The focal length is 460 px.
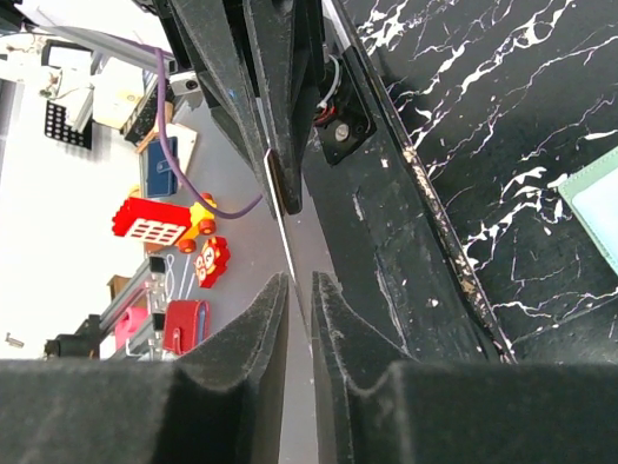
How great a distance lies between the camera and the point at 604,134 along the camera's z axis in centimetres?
30.8

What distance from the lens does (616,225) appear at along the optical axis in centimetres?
28.7

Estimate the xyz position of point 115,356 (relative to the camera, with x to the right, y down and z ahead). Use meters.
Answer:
(-0.368, 0.236, 0.876)

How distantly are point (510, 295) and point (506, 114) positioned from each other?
142 mm

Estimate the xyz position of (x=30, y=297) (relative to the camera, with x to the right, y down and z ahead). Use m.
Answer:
(-1.268, 0.296, 2.073)

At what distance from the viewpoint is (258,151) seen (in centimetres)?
17.7

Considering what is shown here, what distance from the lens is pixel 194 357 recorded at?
0.080m

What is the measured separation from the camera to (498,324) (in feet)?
1.124

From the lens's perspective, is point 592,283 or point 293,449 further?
point 293,449

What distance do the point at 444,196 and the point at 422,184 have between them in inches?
1.12

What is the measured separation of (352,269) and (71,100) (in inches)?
45.96

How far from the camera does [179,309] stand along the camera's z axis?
0.697 metres

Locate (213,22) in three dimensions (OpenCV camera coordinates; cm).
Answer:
(-3.5, -7.7, 16.7)

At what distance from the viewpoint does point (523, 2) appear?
1.213ft

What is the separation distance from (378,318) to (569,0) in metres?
0.299

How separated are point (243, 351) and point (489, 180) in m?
0.329

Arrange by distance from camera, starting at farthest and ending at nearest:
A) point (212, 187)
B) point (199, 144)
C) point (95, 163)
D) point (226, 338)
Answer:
1. point (95, 163)
2. point (199, 144)
3. point (212, 187)
4. point (226, 338)

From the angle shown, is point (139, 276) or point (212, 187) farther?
point (139, 276)

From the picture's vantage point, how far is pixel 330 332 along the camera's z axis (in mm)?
94

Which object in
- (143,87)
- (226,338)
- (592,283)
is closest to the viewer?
(226,338)

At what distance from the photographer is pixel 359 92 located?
0.497m

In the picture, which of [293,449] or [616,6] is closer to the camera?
[616,6]

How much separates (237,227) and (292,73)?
1.584 feet
